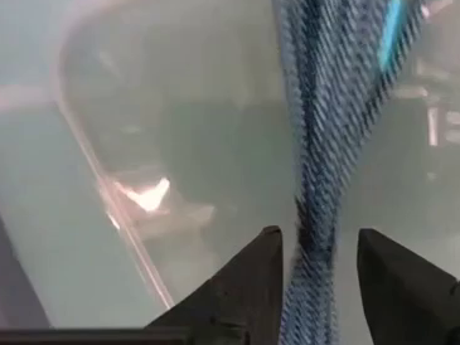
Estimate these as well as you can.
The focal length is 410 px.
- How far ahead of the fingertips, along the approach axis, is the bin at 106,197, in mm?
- 15 mm
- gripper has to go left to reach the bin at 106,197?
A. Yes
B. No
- A
